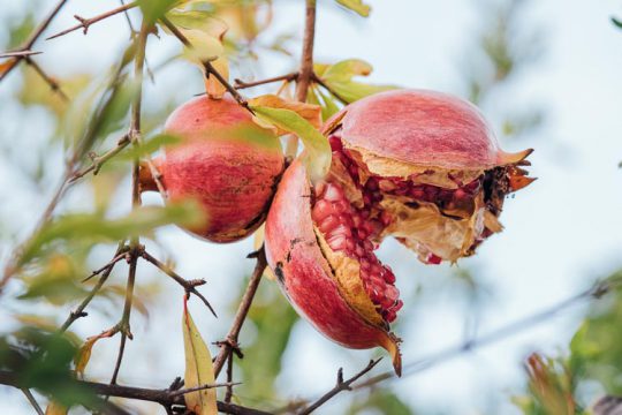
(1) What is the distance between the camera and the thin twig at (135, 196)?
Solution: 67 centimetres
